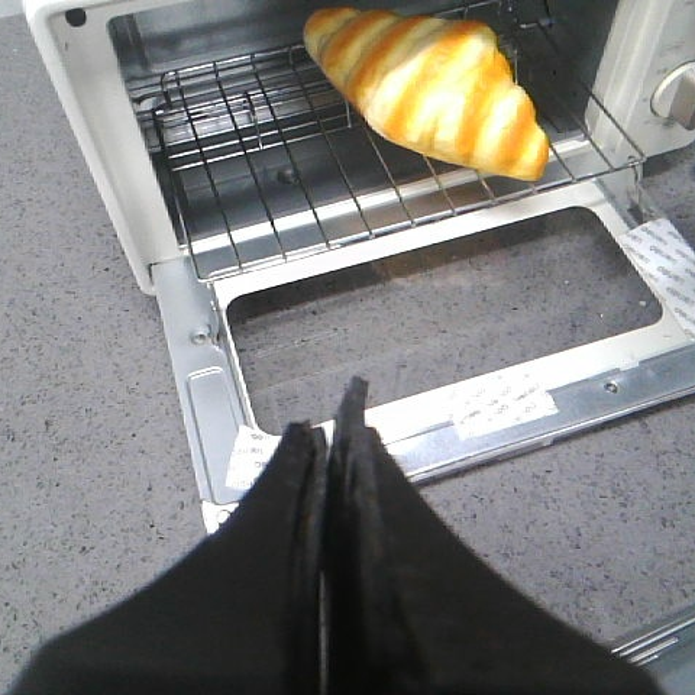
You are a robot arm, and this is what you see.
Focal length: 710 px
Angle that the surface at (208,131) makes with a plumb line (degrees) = 81
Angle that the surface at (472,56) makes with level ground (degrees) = 34
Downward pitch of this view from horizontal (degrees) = 56
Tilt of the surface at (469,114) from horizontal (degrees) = 52
